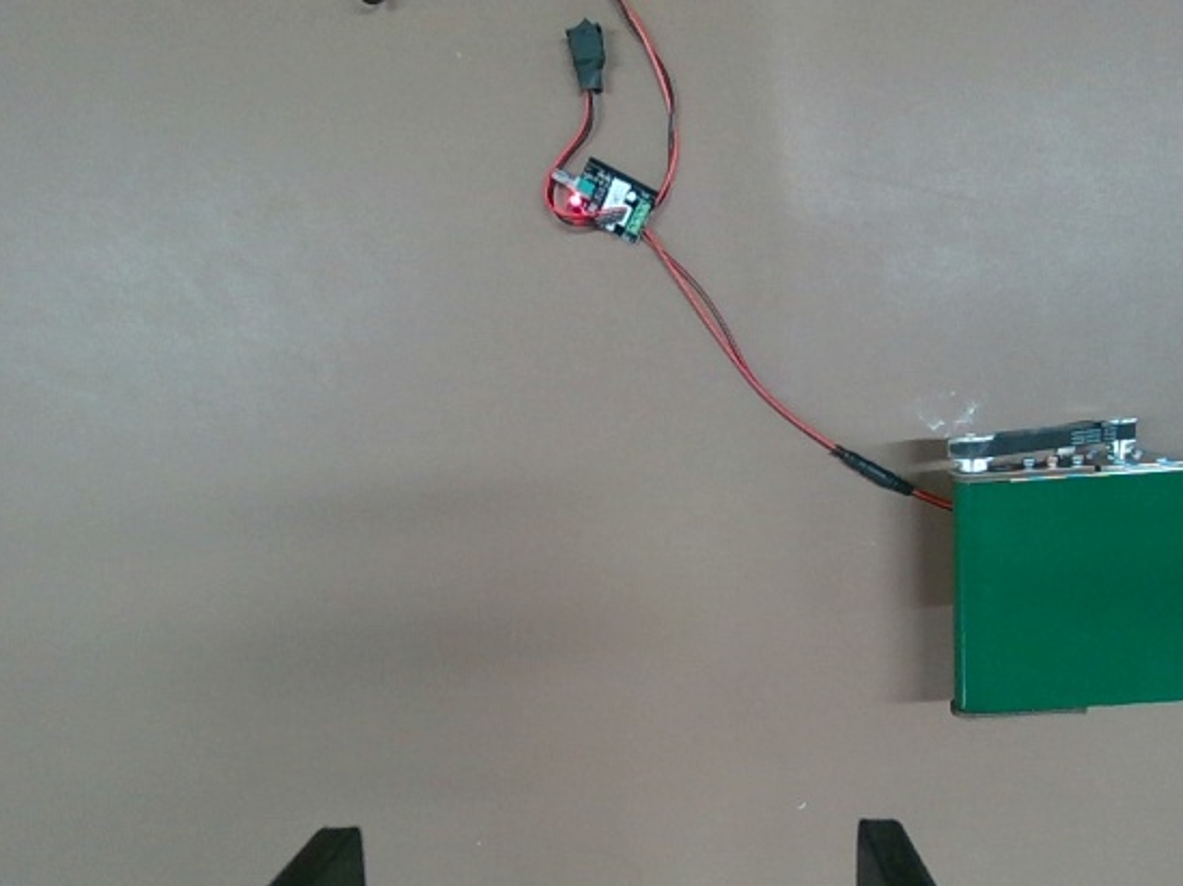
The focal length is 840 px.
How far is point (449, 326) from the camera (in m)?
0.556
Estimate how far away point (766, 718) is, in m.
0.608
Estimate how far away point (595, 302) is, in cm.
54.8
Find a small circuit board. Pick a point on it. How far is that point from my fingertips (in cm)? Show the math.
Where the fingertips would meet: at (616, 842), depth: about 16.4 cm
Small circuit board: at (615, 195), depth: about 52.3 cm
Ahead = object depth - fingertip depth = 52.3 - 16.4 = 35.9 cm
Right of the fingertips: about -2.3 cm
Down from the fingertips: about -27.1 cm
Total distance = sqrt(ahead^2 + right^2 + down^2) = sqrt(35.9^2 + (-2.3)^2 + (-27.1)^2) = 45.0 cm
